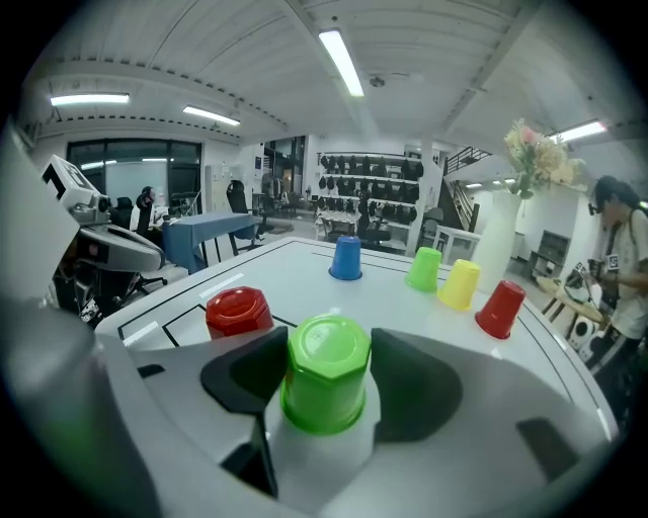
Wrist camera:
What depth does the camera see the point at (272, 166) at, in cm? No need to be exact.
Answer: approx. 505 cm
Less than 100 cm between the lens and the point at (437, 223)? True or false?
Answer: false
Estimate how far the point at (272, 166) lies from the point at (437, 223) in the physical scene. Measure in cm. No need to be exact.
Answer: approx. 565 cm
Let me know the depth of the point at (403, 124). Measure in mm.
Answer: approx. 2552 mm
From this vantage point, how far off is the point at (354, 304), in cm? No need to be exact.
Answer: approx. 23 cm
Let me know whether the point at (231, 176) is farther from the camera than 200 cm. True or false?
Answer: true
